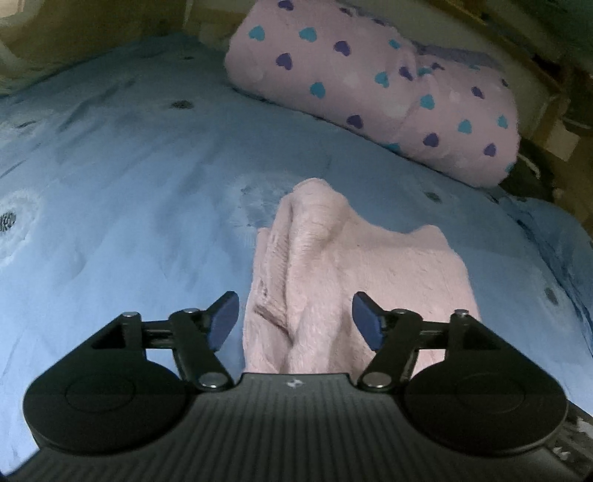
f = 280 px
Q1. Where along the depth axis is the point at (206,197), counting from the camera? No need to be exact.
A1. 32 cm.

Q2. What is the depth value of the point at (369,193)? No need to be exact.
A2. 46 cm.

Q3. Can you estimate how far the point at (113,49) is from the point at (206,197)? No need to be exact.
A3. 92 cm.

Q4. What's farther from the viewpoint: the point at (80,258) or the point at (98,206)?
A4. The point at (98,206).

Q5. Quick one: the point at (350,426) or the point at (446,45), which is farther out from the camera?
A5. The point at (446,45).

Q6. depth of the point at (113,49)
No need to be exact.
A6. 68 cm.

